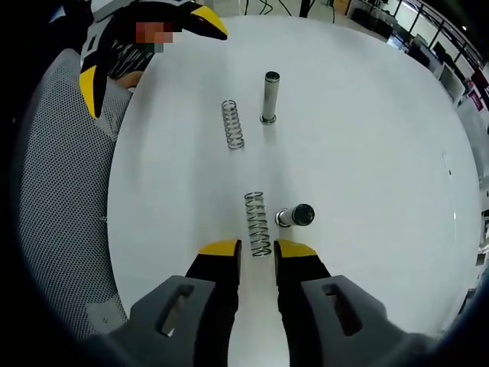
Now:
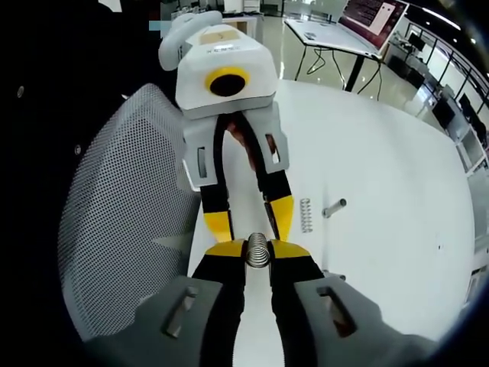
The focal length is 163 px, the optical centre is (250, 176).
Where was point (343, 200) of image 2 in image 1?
[275, 71]
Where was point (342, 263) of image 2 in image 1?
[316, 184]
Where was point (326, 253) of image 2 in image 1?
[282, 170]
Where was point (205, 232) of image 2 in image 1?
[118, 177]
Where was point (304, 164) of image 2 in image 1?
[233, 72]
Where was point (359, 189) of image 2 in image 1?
[317, 88]
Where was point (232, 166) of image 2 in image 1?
[148, 98]
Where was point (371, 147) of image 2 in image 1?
[327, 54]
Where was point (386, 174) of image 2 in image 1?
[353, 78]
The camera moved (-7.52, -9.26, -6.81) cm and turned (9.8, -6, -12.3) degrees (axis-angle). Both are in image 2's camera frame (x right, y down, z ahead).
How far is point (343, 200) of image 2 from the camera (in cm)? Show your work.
Same point in image 1: (275, 71)
Lens distortion: too large to triangulate
Depth by eye ≈ 19.2 cm
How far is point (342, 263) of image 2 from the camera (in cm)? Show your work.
Same point in image 1: (316, 184)
Lens distortion: too large to triangulate
Depth by eye ≈ 20.3 cm
